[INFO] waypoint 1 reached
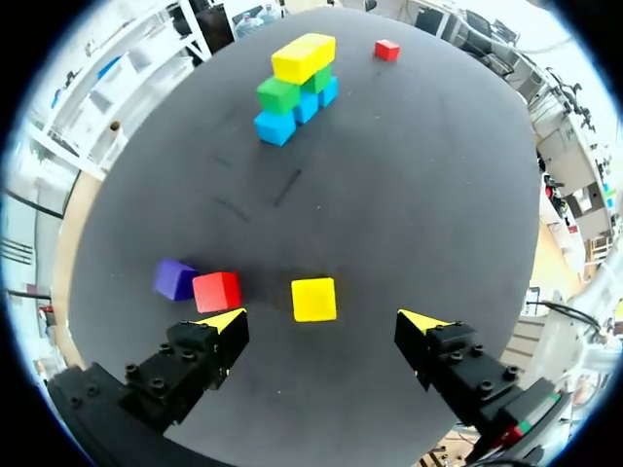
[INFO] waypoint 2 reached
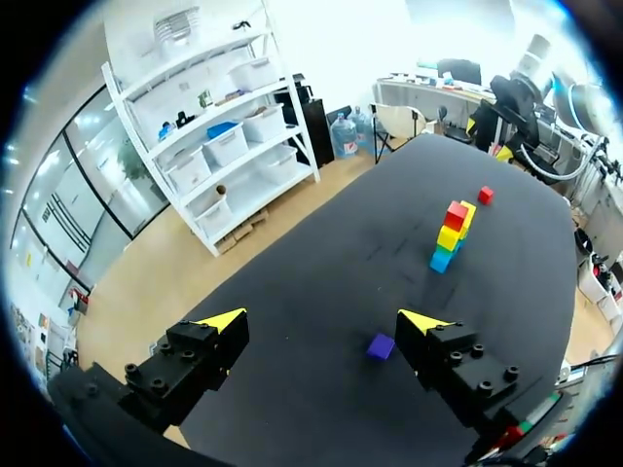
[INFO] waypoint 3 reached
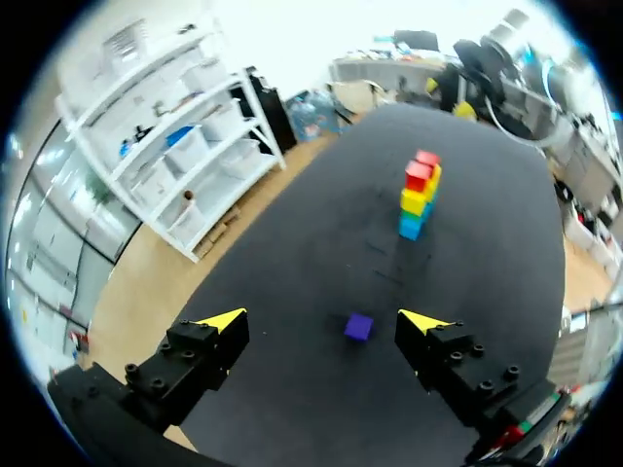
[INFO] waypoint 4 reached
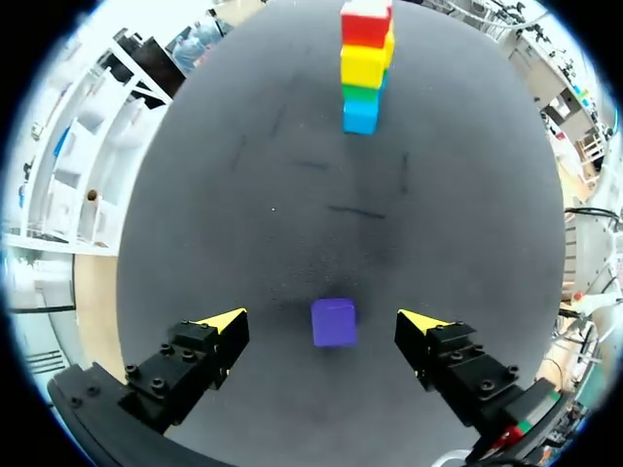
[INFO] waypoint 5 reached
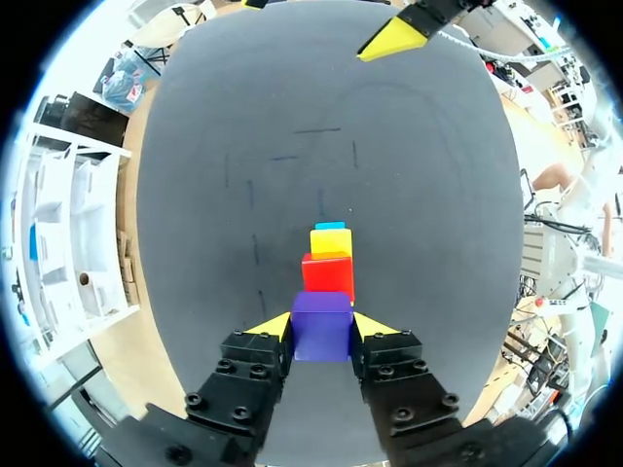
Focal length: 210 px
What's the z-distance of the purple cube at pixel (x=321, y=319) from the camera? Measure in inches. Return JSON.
{"value_in": 3.6}
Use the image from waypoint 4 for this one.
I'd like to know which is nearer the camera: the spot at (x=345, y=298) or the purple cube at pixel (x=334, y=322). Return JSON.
{"value": "purple cube at pixel (x=334, y=322)"}
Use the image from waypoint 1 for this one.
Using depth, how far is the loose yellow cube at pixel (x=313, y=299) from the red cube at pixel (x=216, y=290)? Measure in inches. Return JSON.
{"value_in": 3.0}
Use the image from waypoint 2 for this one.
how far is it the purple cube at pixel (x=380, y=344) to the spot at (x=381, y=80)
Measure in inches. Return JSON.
{"value_in": 109.8}
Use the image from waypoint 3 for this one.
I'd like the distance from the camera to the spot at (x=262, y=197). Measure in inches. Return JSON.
{"value_in": 64.3}
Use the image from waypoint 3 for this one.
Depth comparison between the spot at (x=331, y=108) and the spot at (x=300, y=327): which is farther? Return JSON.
{"value": "spot at (x=331, y=108)"}
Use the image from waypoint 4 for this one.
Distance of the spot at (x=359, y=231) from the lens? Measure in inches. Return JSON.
{"value_in": 6.6}
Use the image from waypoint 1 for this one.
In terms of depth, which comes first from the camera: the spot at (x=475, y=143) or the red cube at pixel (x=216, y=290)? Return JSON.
{"value": "red cube at pixel (x=216, y=290)"}
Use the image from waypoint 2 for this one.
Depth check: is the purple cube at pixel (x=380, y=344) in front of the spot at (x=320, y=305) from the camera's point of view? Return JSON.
{"value": true}
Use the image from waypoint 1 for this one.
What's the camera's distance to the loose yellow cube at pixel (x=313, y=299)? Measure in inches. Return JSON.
{"value_in": 5.5}
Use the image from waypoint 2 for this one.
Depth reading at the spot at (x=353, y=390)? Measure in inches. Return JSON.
{"value_in": 9.0}
